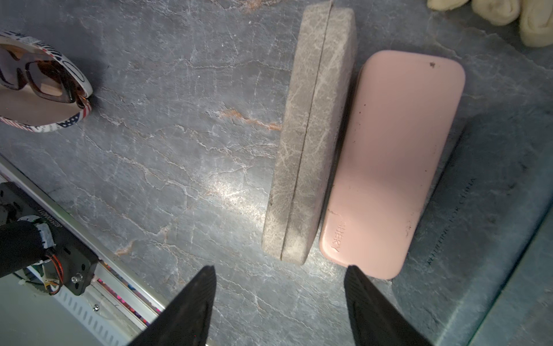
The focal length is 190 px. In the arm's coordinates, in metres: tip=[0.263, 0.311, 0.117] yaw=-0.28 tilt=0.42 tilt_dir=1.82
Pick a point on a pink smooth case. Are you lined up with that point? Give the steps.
Pink smooth case: at (409, 85)
Spot straight below the gripper: (291, 241)
Offset right in the picture ≈ 0.078 m
Offset up in the picture ≈ 0.102 m
Picture right, in the arm's axes = (cos(yaw), sin(yaw)) = (cos(-0.28), sin(-0.28)) = (0.961, -0.276)
Picture up, in the arm's axes = (-sin(yaw), cos(yaw)) = (0.276, 0.961)
Move = offset right × picture right + offset up × picture up = 0.078 × (0.961, -0.276) + 0.102 × (0.276, 0.961) = (0.103, 0.076) m
Target = tip + move = (0.263, 0.311) + (0.103, 0.076) = (0.366, 0.387) m
Length of the move = √(0.103² + 0.076²) = 0.128 m
Lined up (within 0.02 m)? 0.128 ≥ 0.02, so no
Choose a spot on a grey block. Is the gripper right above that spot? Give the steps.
Grey block: at (327, 39)
Spot straight below the gripper: (291, 241)
Offset right in the picture ≈ 0.021 m
Offset up in the picture ≈ 0.120 m
Picture right, in the arm's axes = (cos(yaw), sin(yaw)) = (cos(-0.28), sin(-0.28)) = (0.961, -0.276)
Picture up, in the arm's axes = (-sin(yaw), cos(yaw)) = (0.276, 0.961)
Move = offset right × picture right + offset up × picture up = 0.021 × (0.961, -0.276) + 0.120 × (0.276, 0.961) = (0.053, 0.110) m
Target = tip + move = (0.263, 0.311) + (0.053, 0.110) = (0.316, 0.421) m
Length of the move = √(0.053² + 0.110²) = 0.122 m
Lined up (within 0.02 m)? 0.122 ≥ 0.02, so no
